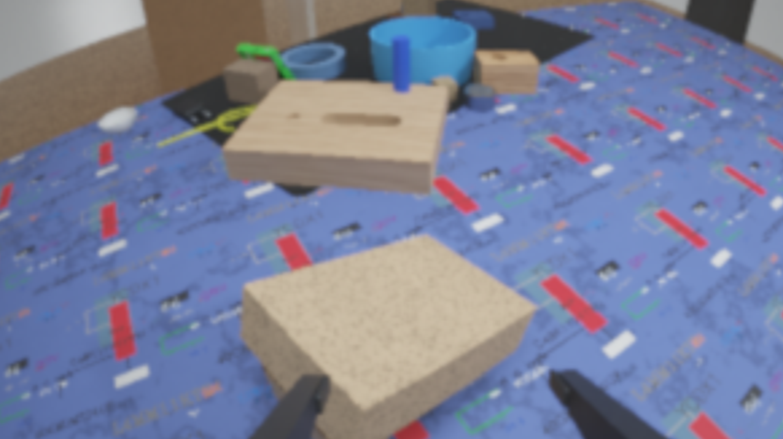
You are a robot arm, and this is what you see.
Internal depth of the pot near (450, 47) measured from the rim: 6.1 cm
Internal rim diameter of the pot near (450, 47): 14.0 cm
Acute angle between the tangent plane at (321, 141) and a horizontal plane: 2 degrees
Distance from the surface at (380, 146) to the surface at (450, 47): 22.3 cm
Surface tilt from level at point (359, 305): 21 degrees
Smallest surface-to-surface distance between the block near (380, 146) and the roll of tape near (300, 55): 7.7 cm
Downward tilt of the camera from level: 40 degrees
